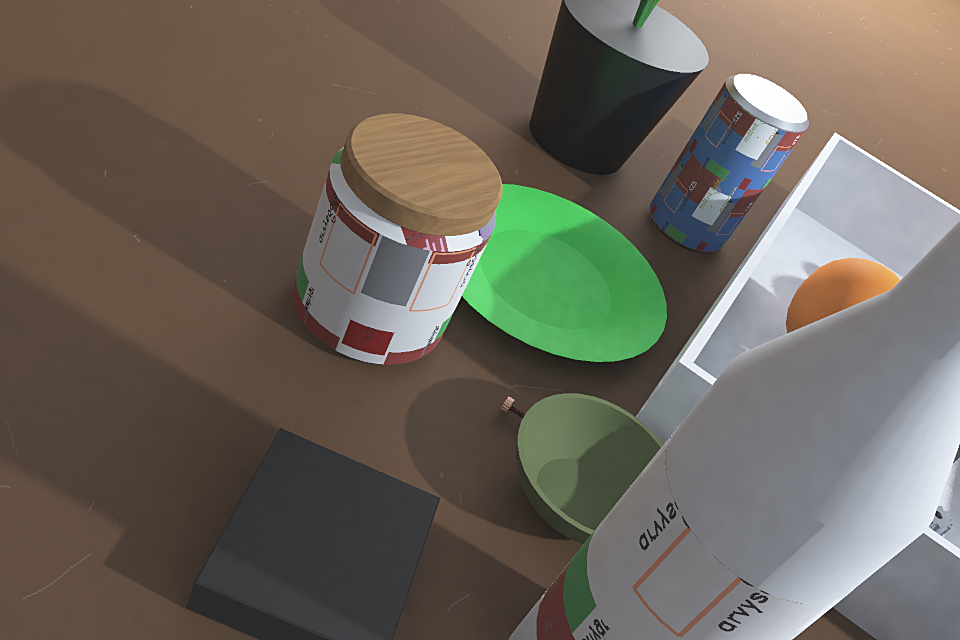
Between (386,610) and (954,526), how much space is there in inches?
15.53

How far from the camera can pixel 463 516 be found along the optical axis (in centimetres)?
45.3

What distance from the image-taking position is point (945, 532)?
0.555 metres

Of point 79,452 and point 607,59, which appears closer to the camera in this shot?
point 79,452

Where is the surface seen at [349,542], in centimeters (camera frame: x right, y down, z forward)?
(-5.6, 9.5, 39.4)

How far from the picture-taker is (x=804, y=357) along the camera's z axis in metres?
0.269

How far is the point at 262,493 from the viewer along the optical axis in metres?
0.395

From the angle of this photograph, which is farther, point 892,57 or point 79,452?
point 892,57

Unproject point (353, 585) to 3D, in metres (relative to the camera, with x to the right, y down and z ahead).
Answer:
(-0.052, 0.109, 0.380)

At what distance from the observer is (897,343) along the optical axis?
9.86 inches

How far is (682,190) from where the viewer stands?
0.682m

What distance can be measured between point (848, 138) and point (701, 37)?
197 millimetres

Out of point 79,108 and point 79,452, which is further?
point 79,108

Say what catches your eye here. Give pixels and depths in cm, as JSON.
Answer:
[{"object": "can", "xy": [727, 162], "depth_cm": 65.2}, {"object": "box", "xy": [316, 549], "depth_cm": 38.6}]

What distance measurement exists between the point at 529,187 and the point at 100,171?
28.4 centimetres

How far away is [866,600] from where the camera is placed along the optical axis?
487 mm

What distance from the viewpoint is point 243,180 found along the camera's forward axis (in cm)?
57.2

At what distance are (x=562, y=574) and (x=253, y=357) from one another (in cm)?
20.0
